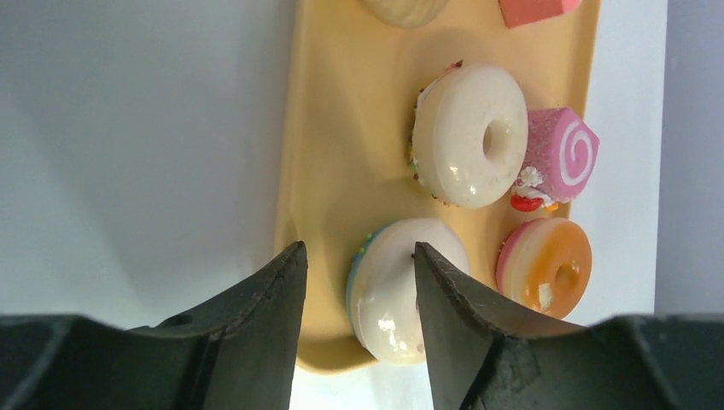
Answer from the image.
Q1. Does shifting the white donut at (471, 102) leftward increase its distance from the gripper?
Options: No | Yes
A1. No

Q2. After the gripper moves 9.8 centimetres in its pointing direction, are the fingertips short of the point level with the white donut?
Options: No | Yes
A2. No

